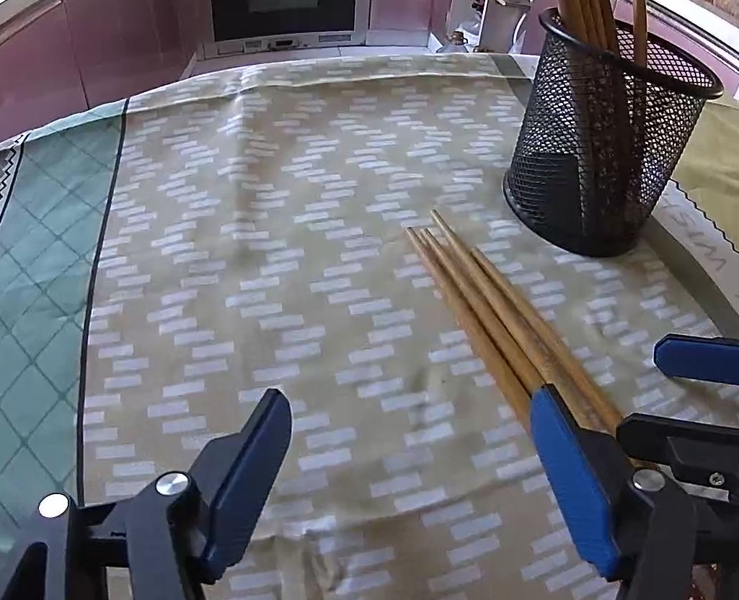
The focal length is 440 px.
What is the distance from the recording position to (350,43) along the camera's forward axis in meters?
2.098

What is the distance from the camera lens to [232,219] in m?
0.196

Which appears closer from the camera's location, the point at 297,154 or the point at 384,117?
the point at 297,154

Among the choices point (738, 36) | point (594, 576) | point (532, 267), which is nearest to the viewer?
point (594, 576)

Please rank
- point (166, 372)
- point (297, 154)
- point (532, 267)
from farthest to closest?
1. point (297, 154)
2. point (532, 267)
3. point (166, 372)

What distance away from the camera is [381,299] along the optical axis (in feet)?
0.570

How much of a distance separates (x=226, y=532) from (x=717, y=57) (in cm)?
89.2

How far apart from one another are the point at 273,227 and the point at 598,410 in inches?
6.08

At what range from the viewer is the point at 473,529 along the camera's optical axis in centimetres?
12.0

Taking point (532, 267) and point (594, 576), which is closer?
point (594, 576)

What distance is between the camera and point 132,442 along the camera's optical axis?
0.131 meters

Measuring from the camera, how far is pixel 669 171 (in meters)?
0.161

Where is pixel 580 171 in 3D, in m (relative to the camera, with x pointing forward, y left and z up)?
(0.168, -0.089, 0.055)

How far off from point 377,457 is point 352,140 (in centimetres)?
17.8

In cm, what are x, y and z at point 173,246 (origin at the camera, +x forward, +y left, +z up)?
(18.6, 8.9, 2.3)

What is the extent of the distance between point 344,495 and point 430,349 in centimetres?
6.2

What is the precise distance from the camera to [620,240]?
187 millimetres

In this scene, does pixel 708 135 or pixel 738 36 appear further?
pixel 738 36

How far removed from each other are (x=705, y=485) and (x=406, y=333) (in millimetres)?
117

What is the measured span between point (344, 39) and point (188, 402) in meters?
2.402

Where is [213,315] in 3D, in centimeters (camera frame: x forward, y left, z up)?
(16.5, 6.1, -0.6)

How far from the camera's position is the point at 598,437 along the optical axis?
0.285 ft

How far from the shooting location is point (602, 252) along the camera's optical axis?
19.1cm
